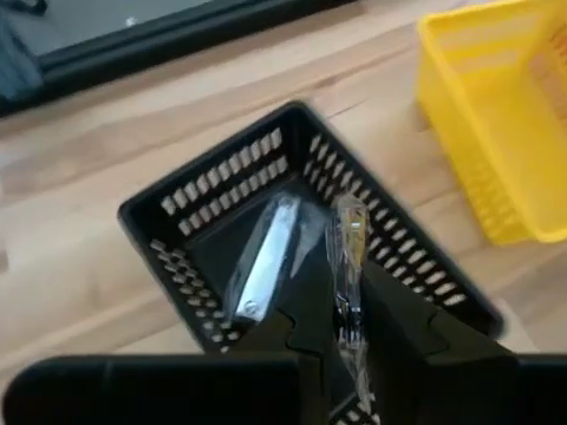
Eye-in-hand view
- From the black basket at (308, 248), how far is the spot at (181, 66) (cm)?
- 16.8 cm
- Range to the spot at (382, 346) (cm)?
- 7.7 cm
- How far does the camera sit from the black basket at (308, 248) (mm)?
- 226 mm
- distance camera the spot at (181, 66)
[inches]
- 11.3 in
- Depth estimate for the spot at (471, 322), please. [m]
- 0.172 m
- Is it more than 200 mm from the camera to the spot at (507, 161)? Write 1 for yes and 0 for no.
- 1
